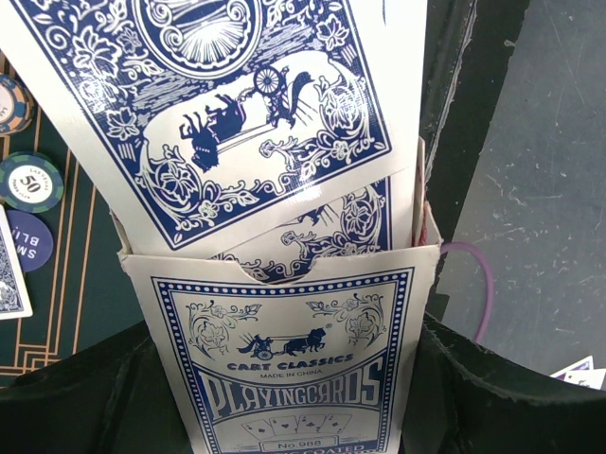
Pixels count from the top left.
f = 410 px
Query: Looking at the blue chip near (33,238), how wide is it, in cm? Return JSON.
Result: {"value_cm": 2.5}
Query: What would a ruler say the blue chip near (33,238) is, lengthwise, in cm? Return JSON.
Result: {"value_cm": 4.0}
Query: Depth of the blue chip near (33,238) from the viewer, in cm? Return JSON.
Result: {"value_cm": 29.3}
